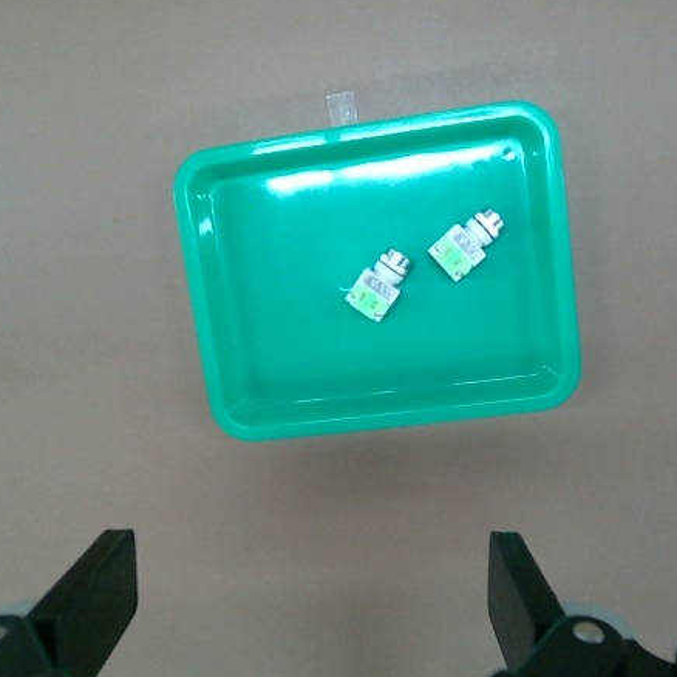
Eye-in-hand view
> The green tray: how wide?
A. 0.152 meters
B. 0.328 meters
B
> What is the true 3D distance from the green tray at (319, 220) to the tape scrap at (343, 102)?
A. 0.053 meters
B. 0.104 meters
B
